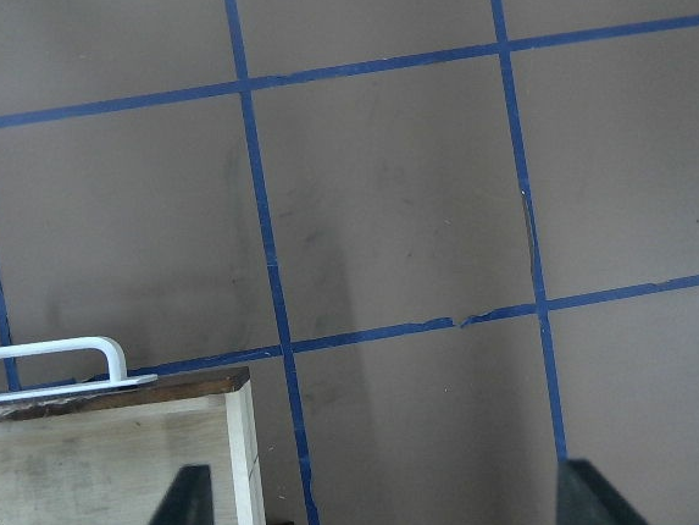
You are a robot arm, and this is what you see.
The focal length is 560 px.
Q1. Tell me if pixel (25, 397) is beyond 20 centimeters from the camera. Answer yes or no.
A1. Yes.

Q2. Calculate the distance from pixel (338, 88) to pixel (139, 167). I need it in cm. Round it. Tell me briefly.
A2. Roughly 19 centimeters.

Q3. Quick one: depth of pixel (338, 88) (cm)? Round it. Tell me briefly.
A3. About 51 centimeters.

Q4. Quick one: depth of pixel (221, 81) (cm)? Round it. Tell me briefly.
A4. Approximately 50 centimeters.

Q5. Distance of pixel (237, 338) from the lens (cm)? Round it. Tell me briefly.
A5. About 51 centimeters from the camera.

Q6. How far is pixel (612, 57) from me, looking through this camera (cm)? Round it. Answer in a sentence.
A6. The depth is 52 centimeters.

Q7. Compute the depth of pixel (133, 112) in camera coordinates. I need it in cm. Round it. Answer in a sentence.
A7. The camera is 50 centimeters from pixel (133, 112).

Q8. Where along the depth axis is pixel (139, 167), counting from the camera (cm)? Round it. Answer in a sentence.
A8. I'd say 50 centimeters.

